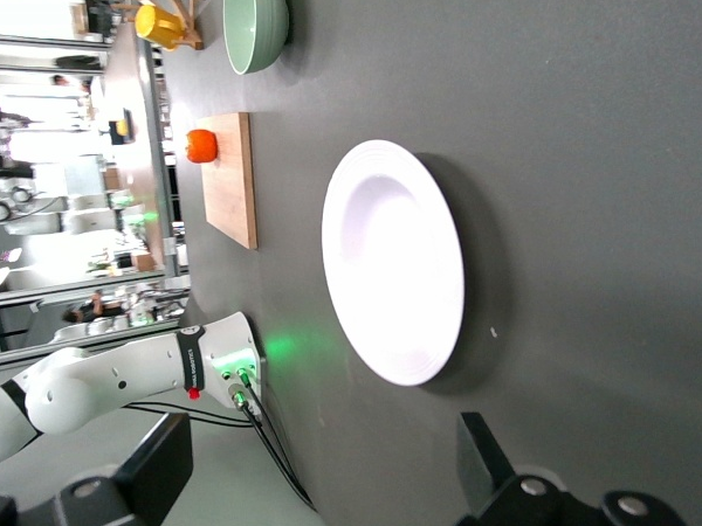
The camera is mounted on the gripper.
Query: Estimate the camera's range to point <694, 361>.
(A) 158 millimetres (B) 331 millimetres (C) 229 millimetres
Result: (C)
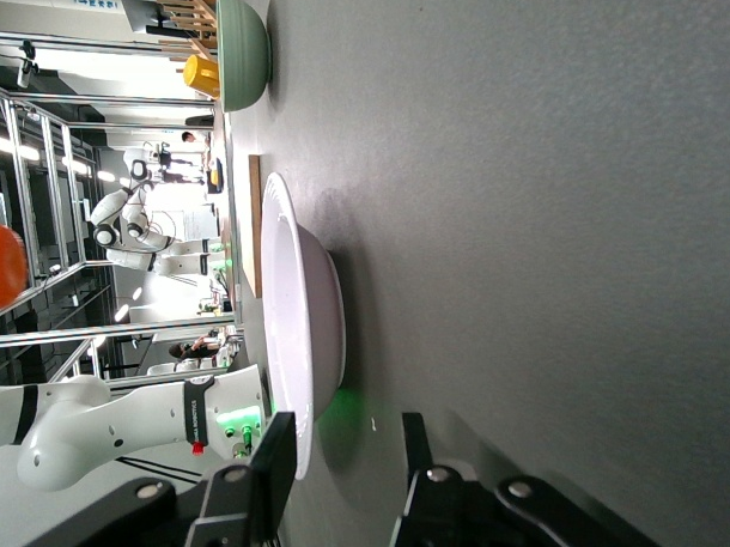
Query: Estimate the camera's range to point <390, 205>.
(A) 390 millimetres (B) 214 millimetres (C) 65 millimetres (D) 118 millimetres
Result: (B)
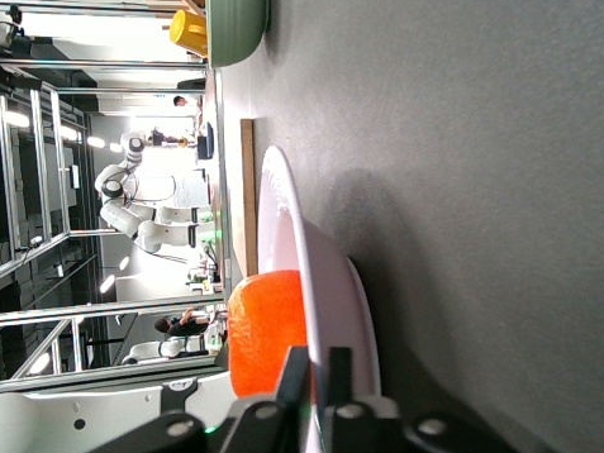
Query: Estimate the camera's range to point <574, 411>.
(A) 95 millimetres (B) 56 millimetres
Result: (A)
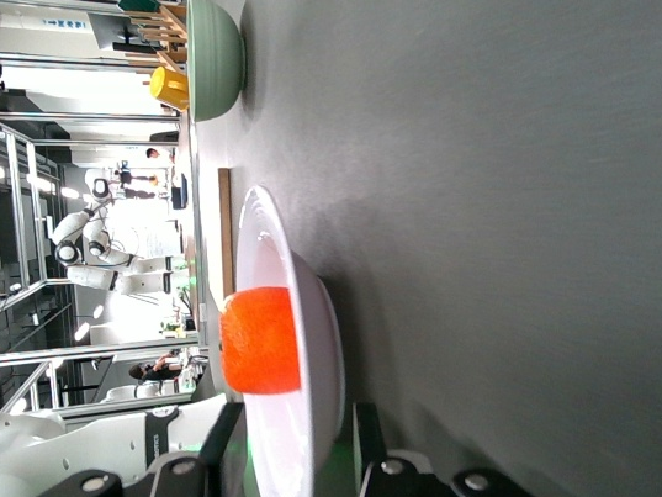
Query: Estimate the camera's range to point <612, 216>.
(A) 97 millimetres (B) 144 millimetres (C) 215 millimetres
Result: (A)
